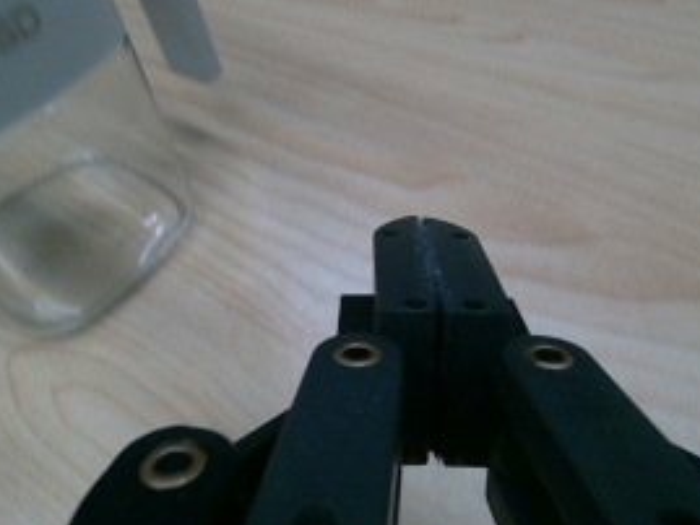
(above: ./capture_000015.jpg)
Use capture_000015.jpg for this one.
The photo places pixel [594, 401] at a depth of 2.5 in.
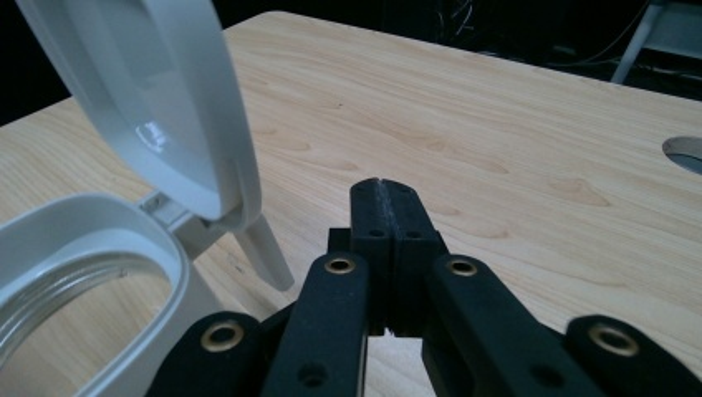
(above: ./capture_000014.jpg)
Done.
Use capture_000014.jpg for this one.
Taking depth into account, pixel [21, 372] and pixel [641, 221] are 14.6 in apart.
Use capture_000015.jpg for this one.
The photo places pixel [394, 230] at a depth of 4.7 in.
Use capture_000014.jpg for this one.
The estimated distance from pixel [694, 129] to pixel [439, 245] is 13.6 in.
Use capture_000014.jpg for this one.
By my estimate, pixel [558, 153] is 11.2 in from the camera.
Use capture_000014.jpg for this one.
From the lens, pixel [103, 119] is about 6.8 in away.
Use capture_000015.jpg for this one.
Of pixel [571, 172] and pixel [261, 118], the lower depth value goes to pixel [571, 172].
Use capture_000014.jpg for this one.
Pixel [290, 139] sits 12.5 in from the camera.
